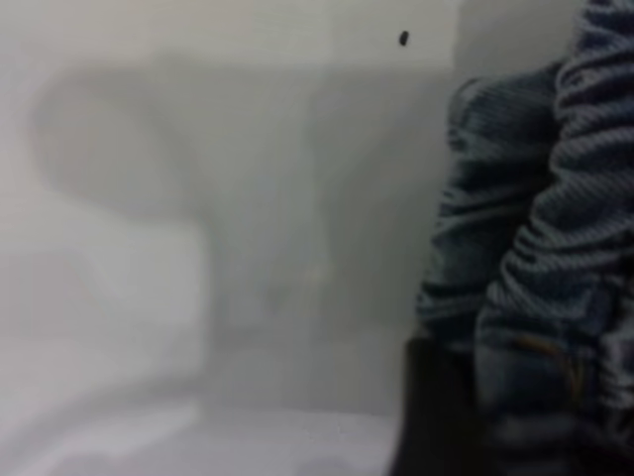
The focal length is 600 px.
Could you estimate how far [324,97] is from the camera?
13.1 centimetres

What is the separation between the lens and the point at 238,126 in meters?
0.13

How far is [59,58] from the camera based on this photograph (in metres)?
0.12

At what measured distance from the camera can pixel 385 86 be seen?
5.21 inches

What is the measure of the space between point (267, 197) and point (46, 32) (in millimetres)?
55

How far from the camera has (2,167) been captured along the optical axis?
0.12 metres

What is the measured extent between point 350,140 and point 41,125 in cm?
6.3

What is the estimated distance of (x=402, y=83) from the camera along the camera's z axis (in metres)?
0.13

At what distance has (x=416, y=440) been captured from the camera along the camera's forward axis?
90 millimetres

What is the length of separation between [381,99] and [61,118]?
6.6 centimetres

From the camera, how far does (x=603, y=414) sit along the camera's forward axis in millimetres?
118

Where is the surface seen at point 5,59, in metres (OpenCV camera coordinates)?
(-0.063, -0.037, 0.121)

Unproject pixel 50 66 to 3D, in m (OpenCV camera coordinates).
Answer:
(-0.055, -0.036, 0.122)
